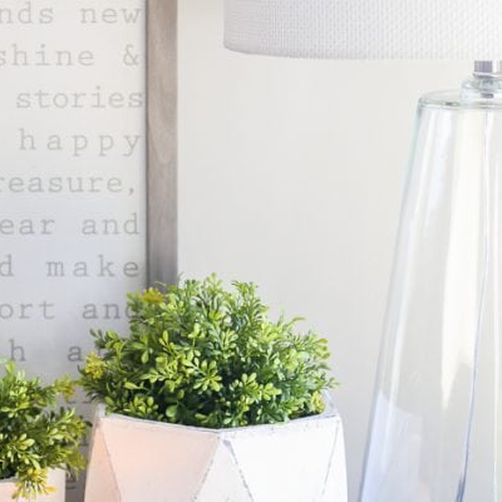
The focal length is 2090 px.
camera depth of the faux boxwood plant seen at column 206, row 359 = 45.0 in
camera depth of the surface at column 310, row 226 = 50.6 in
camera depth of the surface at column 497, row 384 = 44.4 in
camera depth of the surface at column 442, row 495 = 44.6 in
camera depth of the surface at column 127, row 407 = 45.2 in
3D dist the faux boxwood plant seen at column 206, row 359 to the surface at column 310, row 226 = 6.9 in
